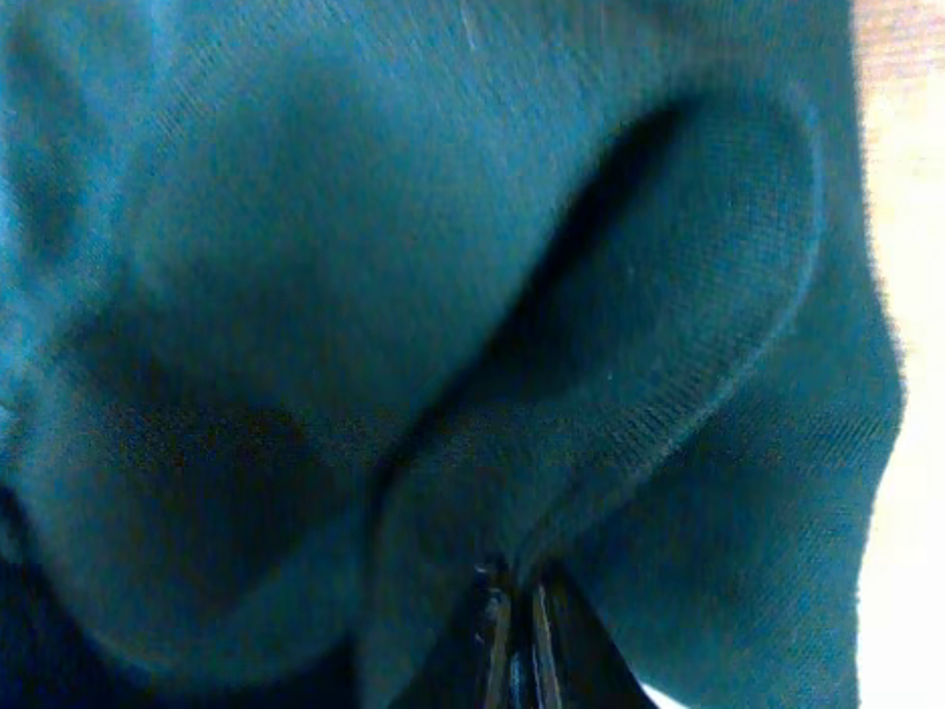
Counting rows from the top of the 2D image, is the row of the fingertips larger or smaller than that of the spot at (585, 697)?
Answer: smaller
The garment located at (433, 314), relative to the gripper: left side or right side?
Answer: left
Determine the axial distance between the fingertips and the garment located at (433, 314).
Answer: 1.5 inches
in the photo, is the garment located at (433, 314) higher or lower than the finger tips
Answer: higher
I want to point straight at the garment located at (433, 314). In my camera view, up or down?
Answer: up
